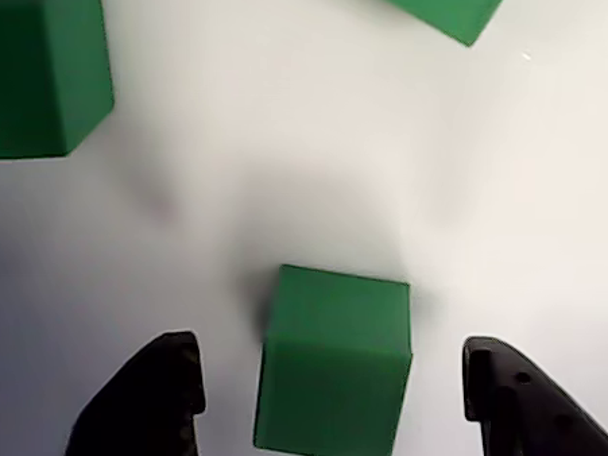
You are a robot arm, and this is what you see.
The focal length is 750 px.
The picture puts the spot at pixel column 506, row 230 at a depth of 12.0 cm.
The actual distance between the spot at pixel column 252, row 402 and the spot at pixel column 139, row 244 is close to 3.8 cm.
The distance from the spot at pixel column 506, row 230 to the spot at pixel column 182, row 321 is 6.0 cm.
The distance from the camera to the spot at pixel column 255, row 14 is 11.0 cm.
Straight-line distance, the spot at pixel column 490, row 274 to the spot at pixel column 139, row 285: 6.2 cm.
